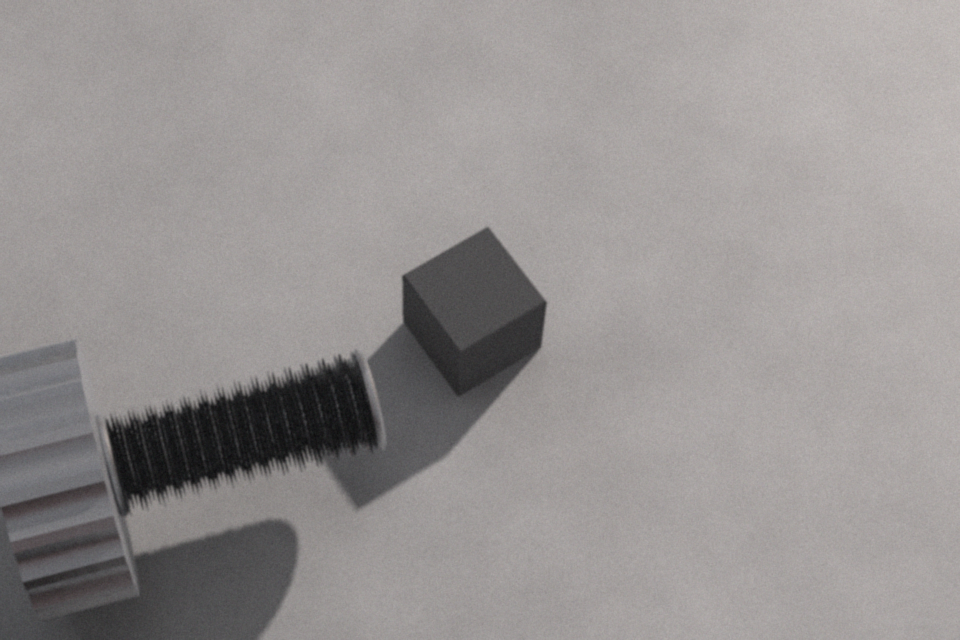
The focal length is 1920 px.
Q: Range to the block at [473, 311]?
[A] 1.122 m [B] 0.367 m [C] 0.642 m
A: B
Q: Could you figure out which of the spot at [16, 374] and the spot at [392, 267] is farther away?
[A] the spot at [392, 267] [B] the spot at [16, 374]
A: A
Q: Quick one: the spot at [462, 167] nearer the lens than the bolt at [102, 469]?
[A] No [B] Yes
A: A
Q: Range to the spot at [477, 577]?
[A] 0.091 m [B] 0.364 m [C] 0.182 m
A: B
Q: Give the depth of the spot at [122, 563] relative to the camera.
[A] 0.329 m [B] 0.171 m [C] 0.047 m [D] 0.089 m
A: A
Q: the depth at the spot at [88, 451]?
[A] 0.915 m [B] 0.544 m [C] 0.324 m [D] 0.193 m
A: C
